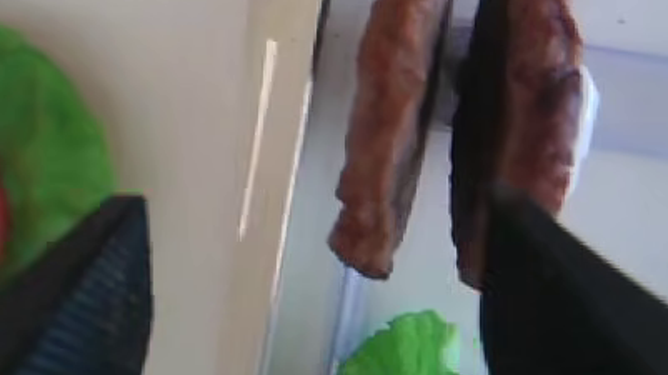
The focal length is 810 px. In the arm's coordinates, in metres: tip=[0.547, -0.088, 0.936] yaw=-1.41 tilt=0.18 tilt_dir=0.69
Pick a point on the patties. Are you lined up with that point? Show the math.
Patties: at (392, 100)
Going straight down, the gripper lands at: (339, 134)
Gap right in the image ≈ 0.012 m
Gap up in the image ≈ 0.009 m
Image right, in the arm's axes = (cos(yaw), sin(yaw)) = (cos(-1.41), sin(-1.41)) = (0.160, -0.987)
Image up, in the arm's axes = (-sin(yaw), cos(yaw)) = (0.987, 0.160)
Move = gap right × image right + gap up × image up = 0.012 × (0.160, -0.987) + 0.009 × (0.987, 0.160) = (0.011, -0.010) m
New position = tip + move = (0.547, -0.088) + (0.011, -0.010) = (0.558, -0.098) m
Distance to move = √(0.011² + (-0.010)²) = 0.015 m
Lined up (within 0.02 m)? 0.015 < 0.02, so yes
